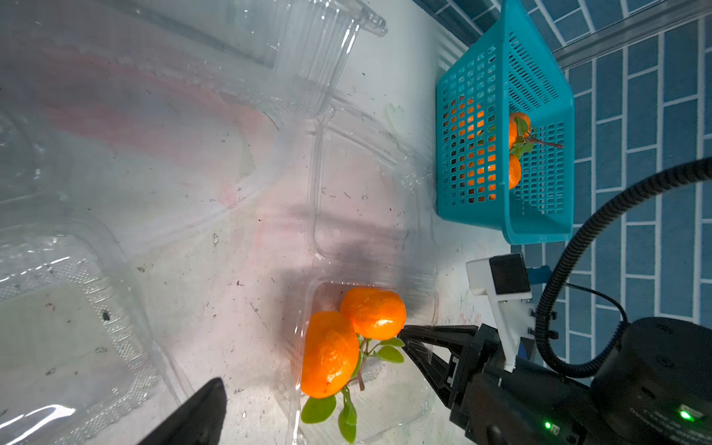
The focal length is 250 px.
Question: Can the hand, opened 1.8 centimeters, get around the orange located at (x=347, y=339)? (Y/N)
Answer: N

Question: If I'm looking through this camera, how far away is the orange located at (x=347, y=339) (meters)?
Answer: 0.199

